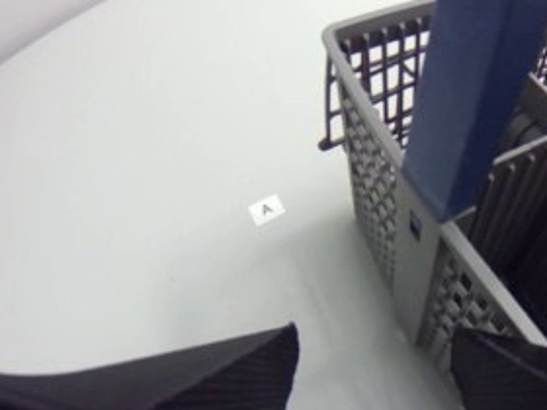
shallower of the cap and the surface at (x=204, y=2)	No cap visible
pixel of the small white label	(x=266, y=209)
